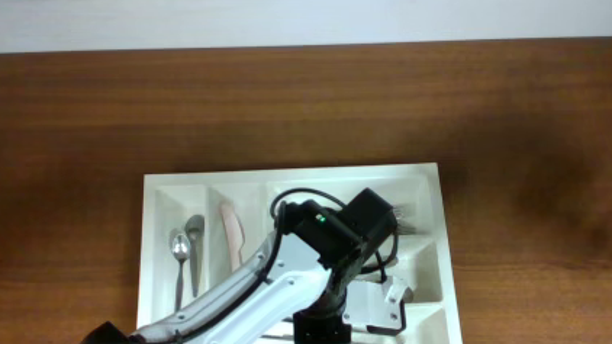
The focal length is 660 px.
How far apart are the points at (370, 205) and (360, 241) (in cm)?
8.8
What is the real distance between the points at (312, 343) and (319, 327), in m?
0.020
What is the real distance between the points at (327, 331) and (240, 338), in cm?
25.2
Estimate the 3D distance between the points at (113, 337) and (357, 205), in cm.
29.5
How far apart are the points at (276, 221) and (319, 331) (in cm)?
17.7
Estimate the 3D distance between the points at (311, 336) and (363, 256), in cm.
17.4
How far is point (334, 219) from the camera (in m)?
0.595
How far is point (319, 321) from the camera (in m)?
0.722
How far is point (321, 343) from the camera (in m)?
0.729
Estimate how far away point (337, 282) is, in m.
0.608
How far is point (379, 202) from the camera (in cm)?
66.5
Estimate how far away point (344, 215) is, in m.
0.659
